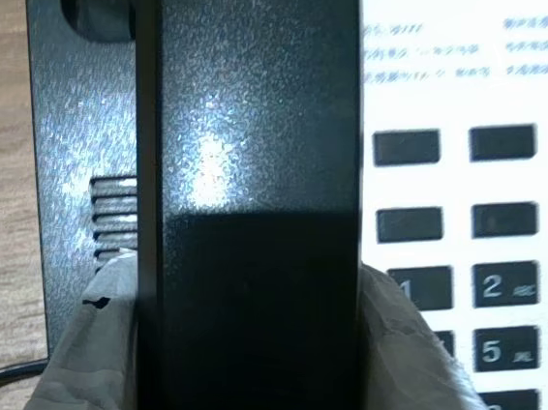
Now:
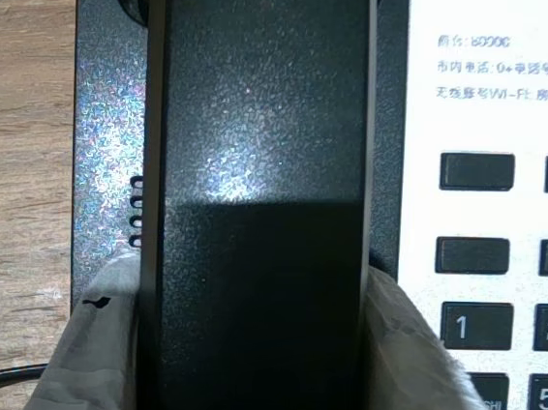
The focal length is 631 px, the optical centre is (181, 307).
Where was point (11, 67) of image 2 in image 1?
out of view
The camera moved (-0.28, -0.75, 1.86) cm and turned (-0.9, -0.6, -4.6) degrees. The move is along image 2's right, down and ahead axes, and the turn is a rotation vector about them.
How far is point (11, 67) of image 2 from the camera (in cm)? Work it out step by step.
Same point in image 1: out of view, so can't triangulate
Depth: about 17.8 cm
